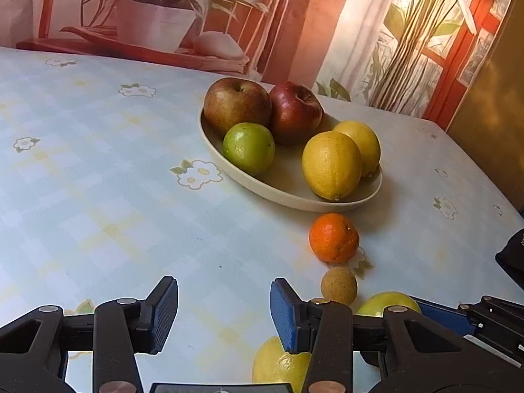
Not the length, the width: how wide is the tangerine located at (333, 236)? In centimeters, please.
That'd be about 4 cm.
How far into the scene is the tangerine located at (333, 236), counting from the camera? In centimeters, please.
25 cm.
